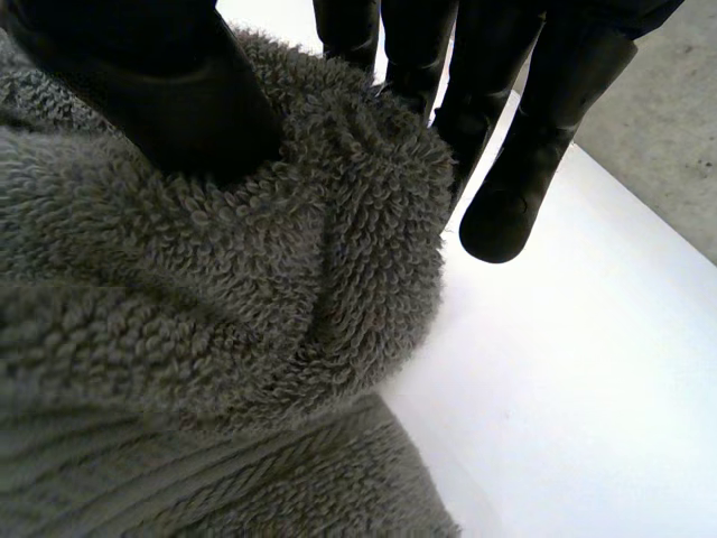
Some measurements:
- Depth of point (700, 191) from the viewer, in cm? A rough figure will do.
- 53 cm
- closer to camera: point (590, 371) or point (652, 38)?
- Point (590, 371)
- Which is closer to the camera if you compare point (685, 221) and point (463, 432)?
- Point (463, 432)
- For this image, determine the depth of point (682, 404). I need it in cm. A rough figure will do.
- 35 cm
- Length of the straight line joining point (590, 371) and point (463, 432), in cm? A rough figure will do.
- 14 cm
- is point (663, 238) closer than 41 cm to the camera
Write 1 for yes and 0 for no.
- 0
